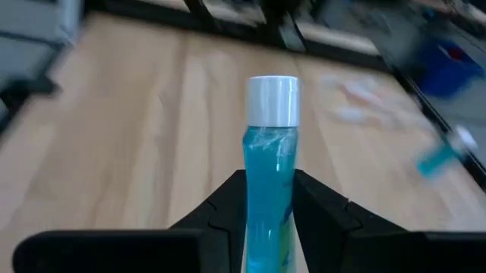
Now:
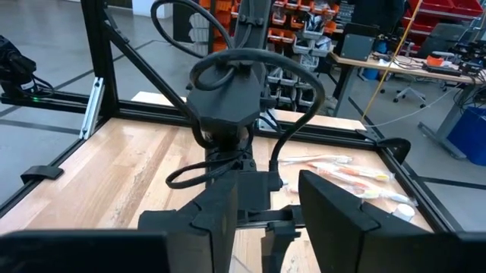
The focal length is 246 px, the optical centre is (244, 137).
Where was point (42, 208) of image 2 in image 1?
[51, 138]
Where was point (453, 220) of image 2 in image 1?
hidden
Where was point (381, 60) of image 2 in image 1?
out of view
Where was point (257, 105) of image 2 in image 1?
moved
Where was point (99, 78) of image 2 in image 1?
out of view
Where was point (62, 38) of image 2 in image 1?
out of view
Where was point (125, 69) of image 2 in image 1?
out of view
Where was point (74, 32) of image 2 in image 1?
out of view
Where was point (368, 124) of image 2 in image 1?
hidden
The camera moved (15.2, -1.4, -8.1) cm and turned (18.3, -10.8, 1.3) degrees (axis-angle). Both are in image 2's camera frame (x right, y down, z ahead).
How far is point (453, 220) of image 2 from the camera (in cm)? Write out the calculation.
In image 1: hidden, so can't triangulate
Depth ≈ 162.2 cm
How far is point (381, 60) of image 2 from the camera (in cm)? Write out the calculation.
In image 1: out of view, so can't triangulate
Depth ≈ 202.5 cm
